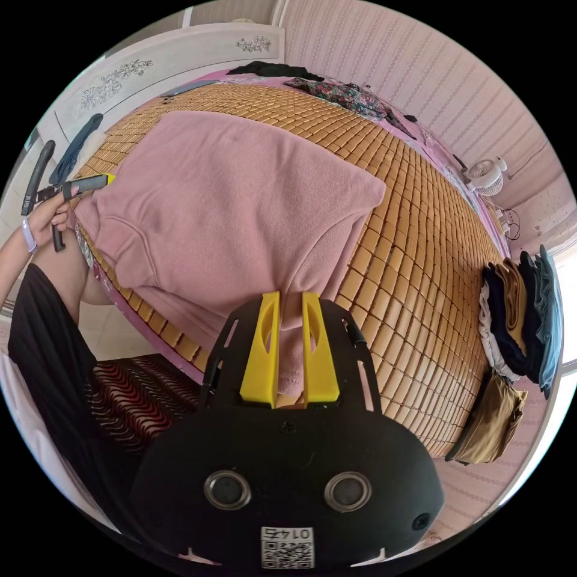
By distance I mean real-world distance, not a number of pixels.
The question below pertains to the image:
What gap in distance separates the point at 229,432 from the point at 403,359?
29.0 centimetres

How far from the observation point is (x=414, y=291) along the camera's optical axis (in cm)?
25.9

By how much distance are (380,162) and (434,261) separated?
309 mm

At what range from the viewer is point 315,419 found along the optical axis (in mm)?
46

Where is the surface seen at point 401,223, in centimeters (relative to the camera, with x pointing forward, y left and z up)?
(29.0, -23.9, 14.5)

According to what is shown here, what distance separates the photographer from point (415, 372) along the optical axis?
228mm

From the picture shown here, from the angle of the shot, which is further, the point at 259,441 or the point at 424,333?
the point at 424,333

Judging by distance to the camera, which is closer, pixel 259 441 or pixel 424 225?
pixel 259 441

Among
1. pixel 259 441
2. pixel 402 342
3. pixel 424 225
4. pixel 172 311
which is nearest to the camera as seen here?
pixel 259 441

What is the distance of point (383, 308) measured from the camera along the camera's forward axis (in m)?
0.24

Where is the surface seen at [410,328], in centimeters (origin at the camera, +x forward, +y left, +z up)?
(24.2, -21.3, -6.1)

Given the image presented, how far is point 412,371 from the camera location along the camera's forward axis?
22.7 cm

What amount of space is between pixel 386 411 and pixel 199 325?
31.0 centimetres

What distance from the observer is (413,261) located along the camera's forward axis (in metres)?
0.28

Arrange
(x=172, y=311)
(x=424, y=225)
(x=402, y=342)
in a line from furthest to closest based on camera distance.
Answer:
(x=424, y=225) > (x=402, y=342) > (x=172, y=311)

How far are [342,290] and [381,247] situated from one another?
11.9 cm

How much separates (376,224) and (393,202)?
11.1cm

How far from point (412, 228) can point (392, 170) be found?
0.695 feet

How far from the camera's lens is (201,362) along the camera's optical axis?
0.19 metres

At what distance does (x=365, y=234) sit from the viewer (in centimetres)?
26.9

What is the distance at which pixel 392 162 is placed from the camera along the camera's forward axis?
361 mm

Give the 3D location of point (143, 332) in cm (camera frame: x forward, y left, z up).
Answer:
(19.8, 22.0, -5.9)

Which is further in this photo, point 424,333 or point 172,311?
point 424,333
